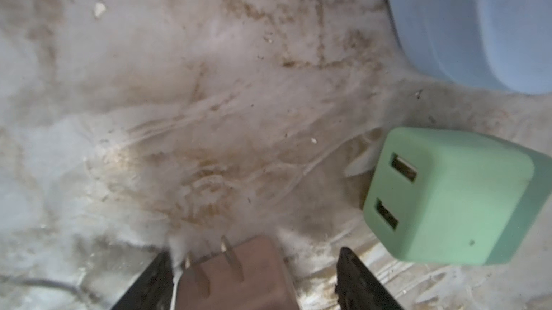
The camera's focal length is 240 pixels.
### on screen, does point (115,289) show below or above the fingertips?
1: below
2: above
1: below

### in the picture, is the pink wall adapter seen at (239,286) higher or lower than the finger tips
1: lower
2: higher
1: lower

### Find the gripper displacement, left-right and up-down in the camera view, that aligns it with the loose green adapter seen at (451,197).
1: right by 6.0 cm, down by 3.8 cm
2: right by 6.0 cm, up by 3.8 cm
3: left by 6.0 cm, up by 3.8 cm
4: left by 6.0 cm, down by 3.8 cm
2: right by 6.0 cm, up by 3.8 cm

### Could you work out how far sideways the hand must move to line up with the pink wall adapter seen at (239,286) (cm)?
Left by 0.4 cm

